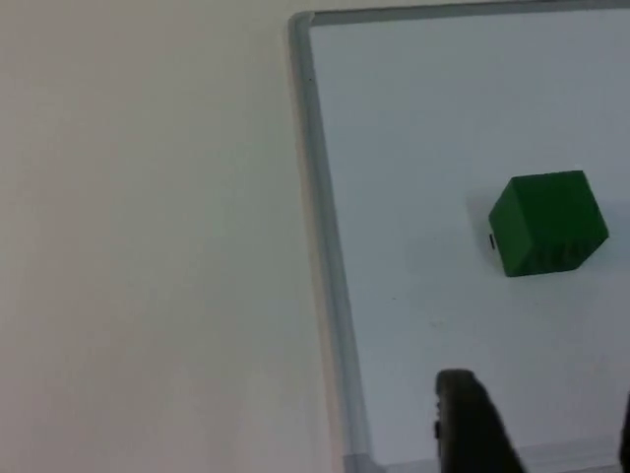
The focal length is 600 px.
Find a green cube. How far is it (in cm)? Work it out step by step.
Pixel: (547, 224)
Edges: (491, 229), (602, 216)
Size in pixels = √((602 − 491)² + (229 − 216)²) = 112 px
Real size ≈ 7.0 cm
Distance = focal length × real size ÷ size in pixels = 600 × 7.0 ÷ 112 = 37.5 cm
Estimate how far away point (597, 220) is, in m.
0.37
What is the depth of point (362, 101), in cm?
48.0
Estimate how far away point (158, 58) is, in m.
0.50
